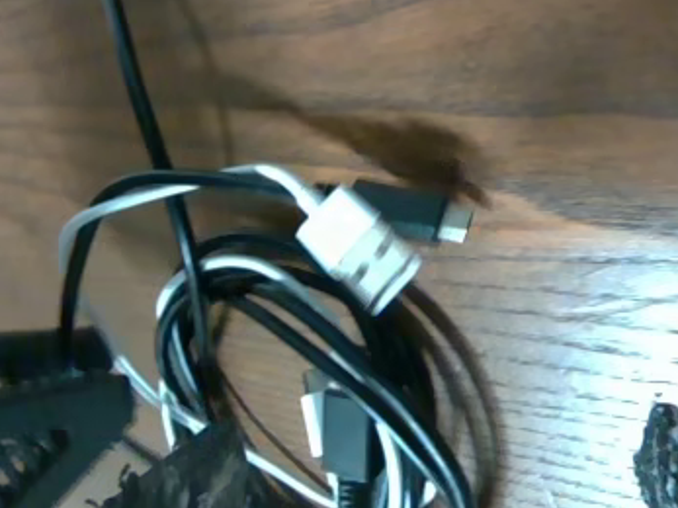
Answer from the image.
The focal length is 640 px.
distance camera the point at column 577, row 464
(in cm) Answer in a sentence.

The estimated depth of the point at column 577, row 464 from the camera is 13.1 cm.

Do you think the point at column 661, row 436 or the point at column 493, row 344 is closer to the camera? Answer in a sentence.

The point at column 661, row 436 and the point at column 493, row 344 differ in depth, and the closer of them is the point at column 661, row 436.

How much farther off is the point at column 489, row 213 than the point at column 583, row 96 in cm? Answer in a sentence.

Relative to the point at column 583, row 96, the point at column 489, row 213 is further back by 2.1 cm.

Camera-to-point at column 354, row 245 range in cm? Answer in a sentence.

The point at column 354, row 245 sits 12.4 cm from the camera.

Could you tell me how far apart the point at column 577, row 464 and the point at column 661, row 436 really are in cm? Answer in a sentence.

A string stretched from the point at column 577, row 464 to the point at column 661, row 436 would measure 5.1 cm.

